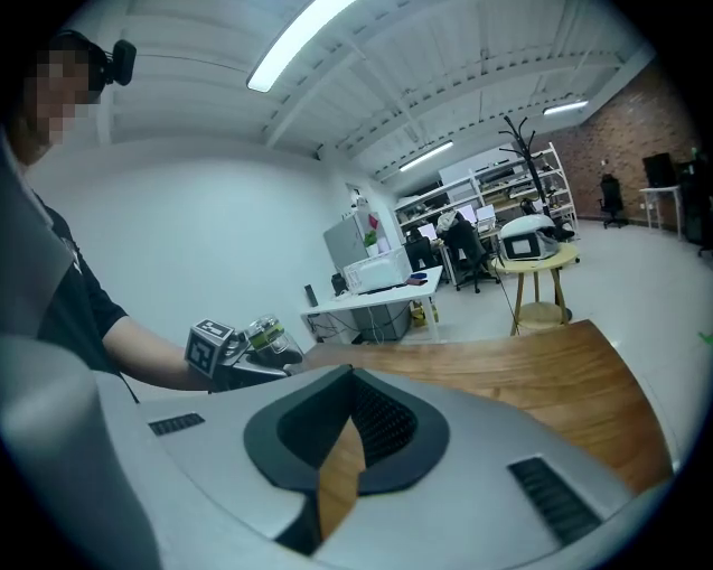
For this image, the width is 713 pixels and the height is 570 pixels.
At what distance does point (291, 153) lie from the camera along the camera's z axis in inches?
72.54

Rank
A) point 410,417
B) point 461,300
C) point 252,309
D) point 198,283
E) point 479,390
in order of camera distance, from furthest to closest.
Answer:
point 461,300 → point 252,309 → point 198,283 → point 479,390 → point 410,417

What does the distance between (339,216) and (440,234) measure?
4.879ft

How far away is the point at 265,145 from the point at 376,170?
111.39 inches

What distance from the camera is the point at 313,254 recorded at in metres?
1.847

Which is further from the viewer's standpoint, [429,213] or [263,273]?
[429,213]

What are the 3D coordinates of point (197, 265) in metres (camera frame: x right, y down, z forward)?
(-1.174, -0.139, 0.972)

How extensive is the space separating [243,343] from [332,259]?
1.826m

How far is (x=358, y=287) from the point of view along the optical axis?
135.6 centimetres

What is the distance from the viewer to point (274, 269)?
57.65 inches

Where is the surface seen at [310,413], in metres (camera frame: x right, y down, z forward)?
(-0.022, 0.063, 0.070)

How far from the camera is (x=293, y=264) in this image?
1.628 meters

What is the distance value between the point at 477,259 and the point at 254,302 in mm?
2700

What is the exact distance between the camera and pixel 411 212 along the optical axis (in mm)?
3913

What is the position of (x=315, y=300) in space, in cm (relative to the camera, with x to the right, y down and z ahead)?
(-40.8, 15.5, 163.5)

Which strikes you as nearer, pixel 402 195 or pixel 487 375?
pixel 487 375

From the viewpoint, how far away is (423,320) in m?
1.906

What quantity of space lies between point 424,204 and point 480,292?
3029 millimetres

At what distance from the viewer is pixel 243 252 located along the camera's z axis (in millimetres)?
1268

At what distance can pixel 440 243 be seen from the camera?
292.3cm

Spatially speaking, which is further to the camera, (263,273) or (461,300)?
(461,300)

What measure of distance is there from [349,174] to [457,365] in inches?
113.54

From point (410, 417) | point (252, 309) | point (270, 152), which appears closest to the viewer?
point (410, 417)
